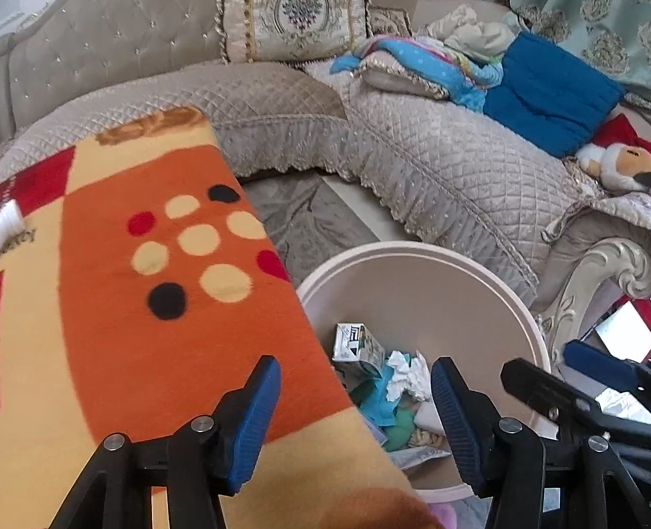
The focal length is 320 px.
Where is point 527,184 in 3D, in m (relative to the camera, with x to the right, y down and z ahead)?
(0.427, -0.183, 0.569)

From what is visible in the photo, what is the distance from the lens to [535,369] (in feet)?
0.390

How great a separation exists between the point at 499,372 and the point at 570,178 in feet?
2.090

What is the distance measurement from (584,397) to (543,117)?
994 mm

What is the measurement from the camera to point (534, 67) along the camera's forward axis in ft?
2.410

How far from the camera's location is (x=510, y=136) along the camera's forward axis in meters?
0.712

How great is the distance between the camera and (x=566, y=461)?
53mm

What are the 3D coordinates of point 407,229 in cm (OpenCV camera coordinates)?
(22.9, -9.9, 87.0)

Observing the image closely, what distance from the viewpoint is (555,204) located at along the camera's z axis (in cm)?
53.6

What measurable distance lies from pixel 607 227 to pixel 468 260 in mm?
350

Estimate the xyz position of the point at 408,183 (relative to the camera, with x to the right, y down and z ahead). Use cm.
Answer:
(22.7, -22.9, 84.3)

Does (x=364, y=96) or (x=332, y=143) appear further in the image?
(x=332, y=143)

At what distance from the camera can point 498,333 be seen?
31.9cm

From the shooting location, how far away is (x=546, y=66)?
702 millimetres

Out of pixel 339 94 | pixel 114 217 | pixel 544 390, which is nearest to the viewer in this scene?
pixel 544 390

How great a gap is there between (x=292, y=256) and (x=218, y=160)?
0.606 meters

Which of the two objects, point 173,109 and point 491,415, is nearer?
point 491,415

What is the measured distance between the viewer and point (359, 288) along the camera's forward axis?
1.168ft

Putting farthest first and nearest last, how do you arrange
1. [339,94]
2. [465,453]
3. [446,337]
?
[339,94], [446,337], [465,453]

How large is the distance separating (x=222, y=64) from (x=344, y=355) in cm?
123.9

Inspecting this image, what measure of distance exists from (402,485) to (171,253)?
21.4cm

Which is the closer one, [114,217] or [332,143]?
[114,217]

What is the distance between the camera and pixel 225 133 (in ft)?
3.001
